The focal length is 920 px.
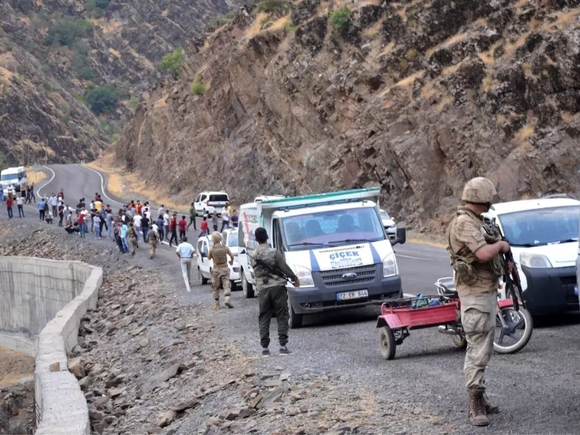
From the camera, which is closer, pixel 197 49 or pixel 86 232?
pixel 86 232

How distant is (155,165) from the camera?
262ft

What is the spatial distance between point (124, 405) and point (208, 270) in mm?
13200

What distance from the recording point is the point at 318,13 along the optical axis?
178ft

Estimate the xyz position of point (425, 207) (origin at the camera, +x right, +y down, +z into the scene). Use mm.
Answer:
(6079, -429, 41293)

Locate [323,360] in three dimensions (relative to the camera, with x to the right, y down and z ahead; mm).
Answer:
(420, 1793, 11600)

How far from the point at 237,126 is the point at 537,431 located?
58739 millimetres

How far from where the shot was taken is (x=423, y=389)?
8902 mm

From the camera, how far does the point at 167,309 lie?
21728mm

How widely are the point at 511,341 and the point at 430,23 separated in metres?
36.0

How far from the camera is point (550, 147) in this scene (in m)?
35.6

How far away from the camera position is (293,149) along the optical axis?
5491cm

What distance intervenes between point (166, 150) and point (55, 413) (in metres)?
68.0

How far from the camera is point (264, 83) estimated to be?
191 feet

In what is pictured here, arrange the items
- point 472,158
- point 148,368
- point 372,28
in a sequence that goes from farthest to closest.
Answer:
point 372,28 > point 472,158 > point 148,368

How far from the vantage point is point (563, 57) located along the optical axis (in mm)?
36402

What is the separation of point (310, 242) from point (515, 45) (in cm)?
2694

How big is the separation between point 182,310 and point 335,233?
6503 mm

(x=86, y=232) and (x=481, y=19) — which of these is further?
(x=86, y=232)

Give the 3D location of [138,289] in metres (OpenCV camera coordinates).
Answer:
(-4.70, 2.23, 28.61)

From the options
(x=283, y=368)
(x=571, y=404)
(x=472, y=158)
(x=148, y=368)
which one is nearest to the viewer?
(x=571, y=404)

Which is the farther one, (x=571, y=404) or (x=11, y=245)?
(x=11, y=245)

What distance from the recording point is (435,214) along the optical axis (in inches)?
1601
